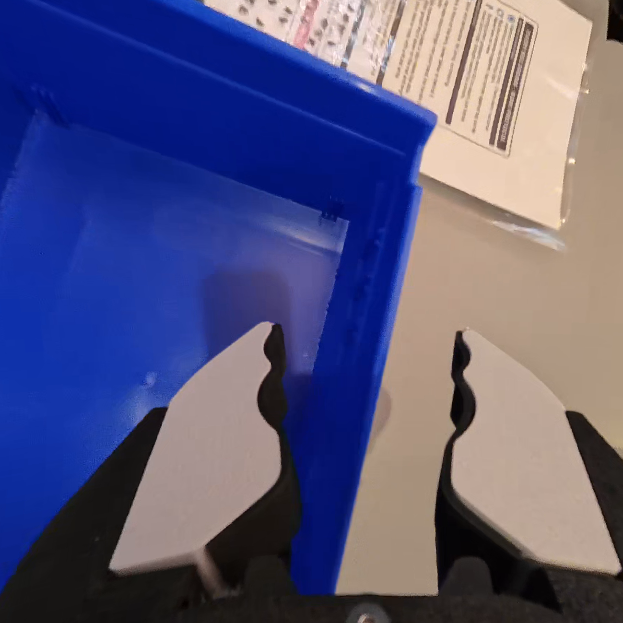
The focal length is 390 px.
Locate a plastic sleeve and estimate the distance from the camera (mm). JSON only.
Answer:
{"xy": [434, 24], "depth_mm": 311}

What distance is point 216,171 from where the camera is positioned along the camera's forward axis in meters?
0.26

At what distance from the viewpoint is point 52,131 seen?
0.26 meters

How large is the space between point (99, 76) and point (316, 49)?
14.6 cm

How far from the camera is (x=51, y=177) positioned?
251mm

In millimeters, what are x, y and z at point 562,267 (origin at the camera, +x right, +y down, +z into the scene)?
(207, -34, 291)

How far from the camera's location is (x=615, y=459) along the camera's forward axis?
0.215 ft

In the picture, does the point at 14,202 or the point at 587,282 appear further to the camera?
the point at 587,282

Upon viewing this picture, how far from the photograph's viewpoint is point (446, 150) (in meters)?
0.29

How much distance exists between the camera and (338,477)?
0.509 ft

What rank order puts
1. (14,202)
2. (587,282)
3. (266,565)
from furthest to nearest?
(587,282)
(14,202)
(266,565)

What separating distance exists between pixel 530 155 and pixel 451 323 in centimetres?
15.5

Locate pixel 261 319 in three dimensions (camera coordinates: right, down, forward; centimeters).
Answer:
(-2.7, 0.8, 24.9)

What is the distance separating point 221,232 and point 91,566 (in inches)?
8.45

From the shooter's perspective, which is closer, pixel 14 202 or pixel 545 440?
pixel 545 440

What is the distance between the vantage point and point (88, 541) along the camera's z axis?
6.3 centimetres

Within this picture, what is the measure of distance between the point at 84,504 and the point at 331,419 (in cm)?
12.8

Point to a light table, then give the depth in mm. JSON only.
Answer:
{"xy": [608, 298], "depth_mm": 319}

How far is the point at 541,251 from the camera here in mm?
290
